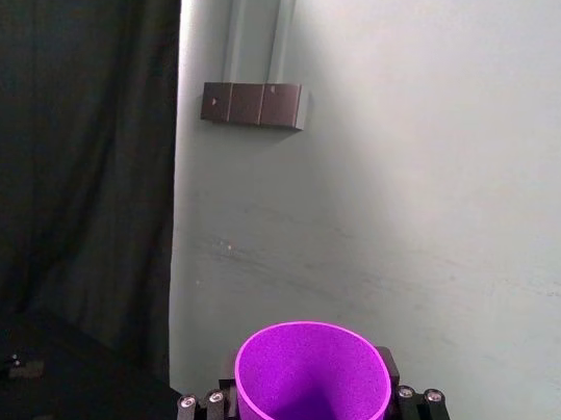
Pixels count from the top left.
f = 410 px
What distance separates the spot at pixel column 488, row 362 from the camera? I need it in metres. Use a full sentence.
The distance from the camera to the spot at pixel column 488, row 362 is 0.687 meters.
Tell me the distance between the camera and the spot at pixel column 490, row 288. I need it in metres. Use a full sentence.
Along the camera's viewing axis, the spot at pixel column 490, row 288 is 0.680 meters out.
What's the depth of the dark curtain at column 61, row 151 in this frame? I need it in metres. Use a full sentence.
From where the picture was taken, the dark curtain at column 61, row 151 is about 0.850 meters away.
